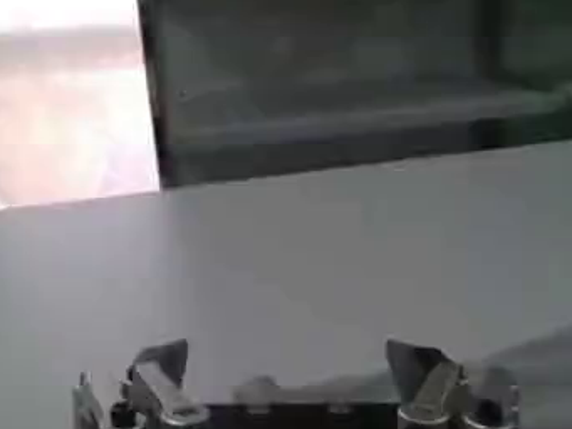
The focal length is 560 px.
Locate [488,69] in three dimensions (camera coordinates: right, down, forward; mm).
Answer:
(565, -406, 1583)

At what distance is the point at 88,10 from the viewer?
1525mm

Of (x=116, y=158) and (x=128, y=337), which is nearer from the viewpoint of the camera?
(x=128, y=337)

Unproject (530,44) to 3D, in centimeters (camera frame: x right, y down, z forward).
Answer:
(62.5, -43.7, 145.3)

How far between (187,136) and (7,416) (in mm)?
889

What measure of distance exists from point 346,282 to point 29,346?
21.3 centimetres

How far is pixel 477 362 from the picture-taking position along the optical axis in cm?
30.4

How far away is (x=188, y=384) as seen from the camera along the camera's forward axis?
29.5 centimetres

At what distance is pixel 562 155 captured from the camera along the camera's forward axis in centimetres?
65.2

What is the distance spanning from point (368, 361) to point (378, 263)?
0.122 meters

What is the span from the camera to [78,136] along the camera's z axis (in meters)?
1.638

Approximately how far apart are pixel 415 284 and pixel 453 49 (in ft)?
4.490

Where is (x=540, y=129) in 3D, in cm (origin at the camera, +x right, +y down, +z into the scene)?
(63.6, -21.2, 142.1)

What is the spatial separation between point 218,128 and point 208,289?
2.637 feet

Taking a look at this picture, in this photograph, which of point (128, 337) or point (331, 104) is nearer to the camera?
point (128, 337)

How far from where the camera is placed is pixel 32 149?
163.2 cm

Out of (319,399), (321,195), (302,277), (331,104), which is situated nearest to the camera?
(319,399)

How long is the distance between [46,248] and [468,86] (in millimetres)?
1223

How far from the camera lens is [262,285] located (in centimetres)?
39.6

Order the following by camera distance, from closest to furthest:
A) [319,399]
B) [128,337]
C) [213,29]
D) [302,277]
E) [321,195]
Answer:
[319,399] → [128,337] → [302,277] → [321,195] → [213,29]

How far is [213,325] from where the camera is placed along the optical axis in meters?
0.349

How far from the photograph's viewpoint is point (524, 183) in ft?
1.880
